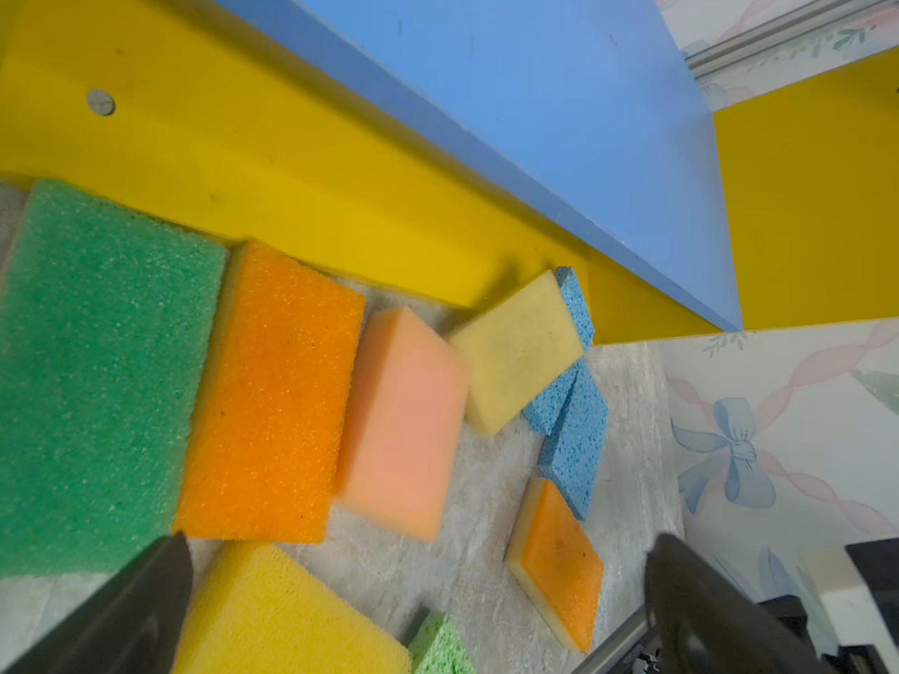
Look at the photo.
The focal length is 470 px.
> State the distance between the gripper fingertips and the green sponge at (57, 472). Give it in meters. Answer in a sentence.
I estimate 0.127 m.
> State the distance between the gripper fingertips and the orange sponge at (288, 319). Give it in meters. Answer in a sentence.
I estimate 0.146 m.
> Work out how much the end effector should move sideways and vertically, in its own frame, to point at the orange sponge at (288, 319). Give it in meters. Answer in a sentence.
You'd move 0.057 m to the left and 0.024 m down.
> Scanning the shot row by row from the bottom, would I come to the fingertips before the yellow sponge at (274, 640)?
No.
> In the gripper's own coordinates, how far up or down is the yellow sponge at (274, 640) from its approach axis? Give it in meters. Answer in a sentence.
The TCP, moving up or down in the gripper's frame to center on the yellow sponge at (274, 640), needs to go 0.117 m down.
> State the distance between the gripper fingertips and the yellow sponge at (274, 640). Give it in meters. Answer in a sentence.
I estimate 0.140 m.
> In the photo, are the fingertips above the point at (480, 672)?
Yes.
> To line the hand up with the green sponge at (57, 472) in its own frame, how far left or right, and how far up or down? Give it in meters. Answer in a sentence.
The in-plane displacement from the gripper axis to the green sponge at (57, 472) amounts to 0.113 m to the left and 0.029 m down.
